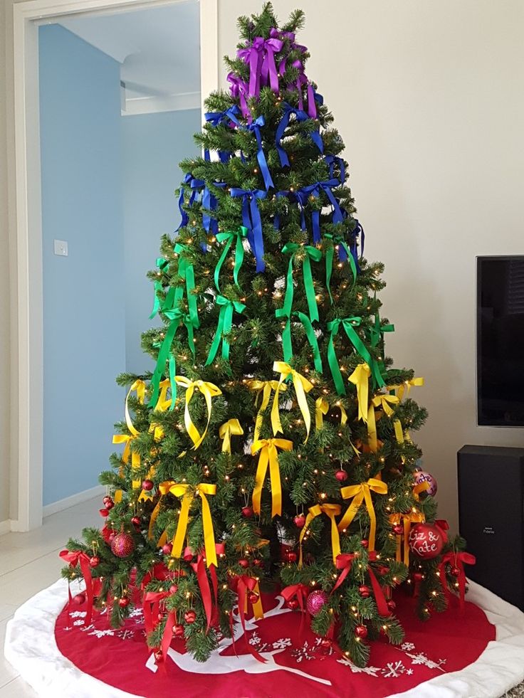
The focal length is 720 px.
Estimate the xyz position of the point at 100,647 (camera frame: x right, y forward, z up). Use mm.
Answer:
(-440, 1970, -813)

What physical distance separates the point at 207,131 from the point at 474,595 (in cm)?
165

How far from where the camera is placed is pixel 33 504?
11.1 ft

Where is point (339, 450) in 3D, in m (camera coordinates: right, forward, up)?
(0.20, 1.91, -0.27)

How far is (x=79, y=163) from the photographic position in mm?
3945

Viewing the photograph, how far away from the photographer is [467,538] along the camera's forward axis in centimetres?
238

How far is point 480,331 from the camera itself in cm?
247

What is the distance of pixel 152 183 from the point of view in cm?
583

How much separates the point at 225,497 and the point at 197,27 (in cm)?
345

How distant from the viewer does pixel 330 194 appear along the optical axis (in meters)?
2.04

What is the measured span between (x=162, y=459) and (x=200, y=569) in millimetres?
318

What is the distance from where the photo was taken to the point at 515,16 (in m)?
2.74

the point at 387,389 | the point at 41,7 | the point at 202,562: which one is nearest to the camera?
the point at 202,562

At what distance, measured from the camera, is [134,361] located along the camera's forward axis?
5875mm

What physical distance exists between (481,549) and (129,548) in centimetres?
115

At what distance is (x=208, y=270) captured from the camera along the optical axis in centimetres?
199

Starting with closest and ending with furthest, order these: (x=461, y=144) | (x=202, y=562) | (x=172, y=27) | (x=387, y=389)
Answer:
(x=202, y=562) → (x=387, y=389) → (x=461, y=144) → (x=172, y=27)

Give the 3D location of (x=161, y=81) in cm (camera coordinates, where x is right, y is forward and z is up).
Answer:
(-76, 549, 203)

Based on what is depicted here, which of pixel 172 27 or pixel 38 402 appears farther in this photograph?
pixel 172 27

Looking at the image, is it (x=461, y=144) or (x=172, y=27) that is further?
(x=172, y=27)

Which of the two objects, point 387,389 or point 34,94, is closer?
point 387,389

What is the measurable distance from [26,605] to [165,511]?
26.3 inches

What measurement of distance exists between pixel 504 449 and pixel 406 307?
723 mm
